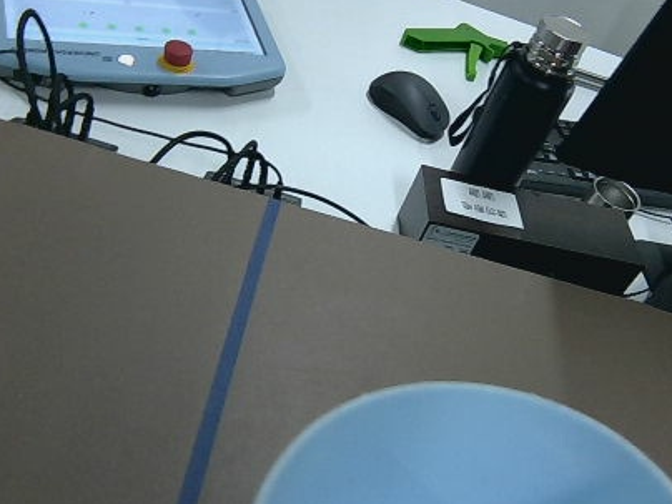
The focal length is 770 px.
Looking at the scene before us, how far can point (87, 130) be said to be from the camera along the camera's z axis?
26.92 inches

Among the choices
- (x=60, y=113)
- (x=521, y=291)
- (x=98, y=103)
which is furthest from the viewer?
(x=98, y=103)

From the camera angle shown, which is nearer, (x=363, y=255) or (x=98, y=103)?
(x=363, y=255)

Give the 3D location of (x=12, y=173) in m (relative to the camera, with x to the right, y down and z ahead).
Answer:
(-0.216, -0.053, 0.527)

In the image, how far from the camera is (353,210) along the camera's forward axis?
2.496ft

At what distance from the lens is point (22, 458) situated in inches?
15.75

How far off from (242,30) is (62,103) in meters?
0.249

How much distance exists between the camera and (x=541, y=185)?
0.835m

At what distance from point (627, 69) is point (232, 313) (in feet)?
1.193

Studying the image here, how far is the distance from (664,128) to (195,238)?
15.85 inches

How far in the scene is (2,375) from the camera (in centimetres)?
42.8

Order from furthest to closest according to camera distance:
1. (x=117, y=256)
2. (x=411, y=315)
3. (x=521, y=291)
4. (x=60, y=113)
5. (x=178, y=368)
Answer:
(x=60, y=113)
(x=521, y=291)
(x=411, y=315)
(x=117, y=256)
(x=178, y=368)

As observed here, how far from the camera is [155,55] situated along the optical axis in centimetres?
79.8

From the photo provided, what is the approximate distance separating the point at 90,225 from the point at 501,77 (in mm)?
390

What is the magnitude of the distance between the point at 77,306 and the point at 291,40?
56.4 cm

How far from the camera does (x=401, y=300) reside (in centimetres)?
54.7

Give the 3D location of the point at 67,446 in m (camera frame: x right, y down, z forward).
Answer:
(-0.138, 0.100, 0.410)

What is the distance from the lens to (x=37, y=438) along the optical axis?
40.9 cm

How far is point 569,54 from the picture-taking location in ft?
2.137

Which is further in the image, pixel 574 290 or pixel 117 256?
pixel 574 290

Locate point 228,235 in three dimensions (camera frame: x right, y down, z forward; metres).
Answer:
(-0.075, -0.012, 0.544)

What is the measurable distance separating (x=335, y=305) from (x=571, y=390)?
0.176 m
